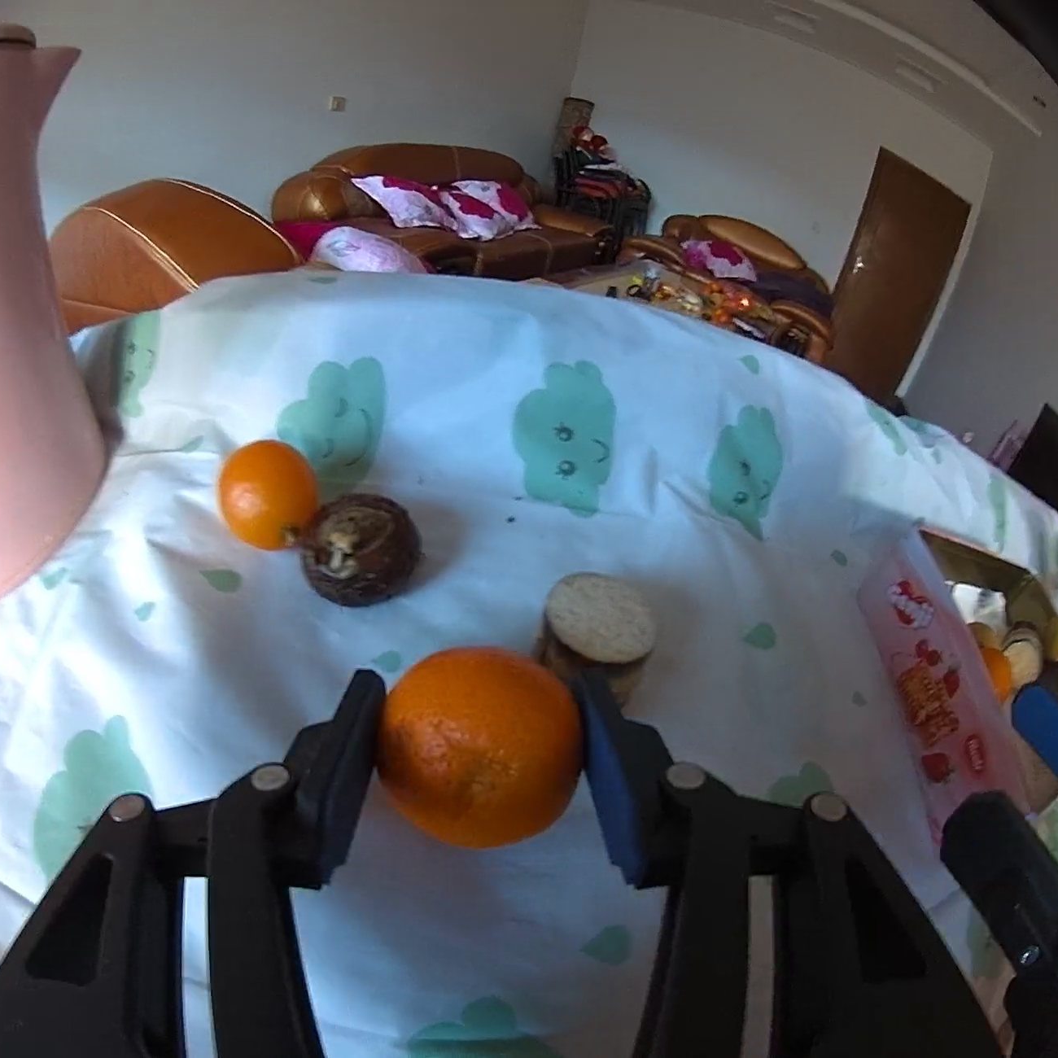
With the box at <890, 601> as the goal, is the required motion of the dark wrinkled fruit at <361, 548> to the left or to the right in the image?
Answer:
right
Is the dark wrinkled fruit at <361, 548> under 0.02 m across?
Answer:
No
